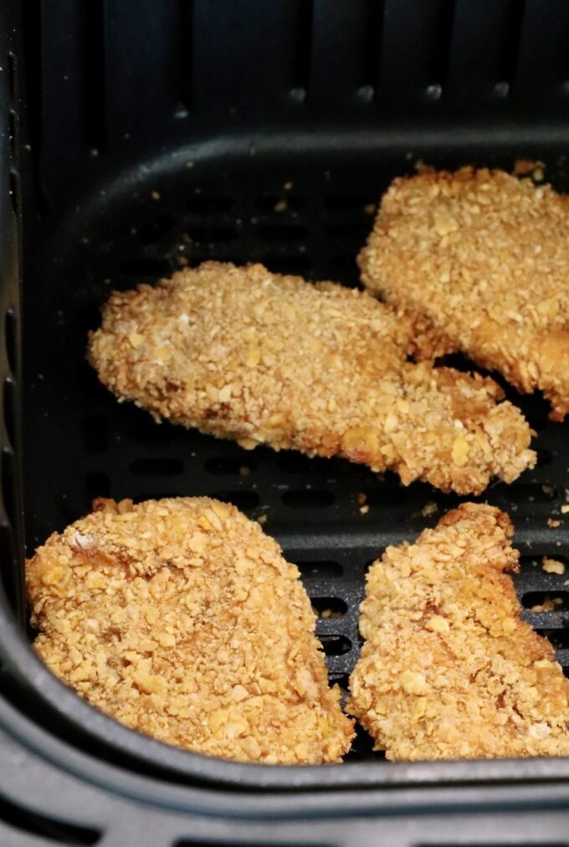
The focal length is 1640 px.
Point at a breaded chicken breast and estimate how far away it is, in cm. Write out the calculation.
Pixel: (305, 373)
Endpoints: (105, 315), (525, 441)
Apparent size = sqrt((525 - 105)^2 + (441 - 315)^2) = 438 px
Actual size: about 13.0 cm
Distance = focal length * actual size / apparent size = 1640 * 13.0 / 438 = 48.7 cm
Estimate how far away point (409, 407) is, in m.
0.486
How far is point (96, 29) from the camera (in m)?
0.498
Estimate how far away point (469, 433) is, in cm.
48.5
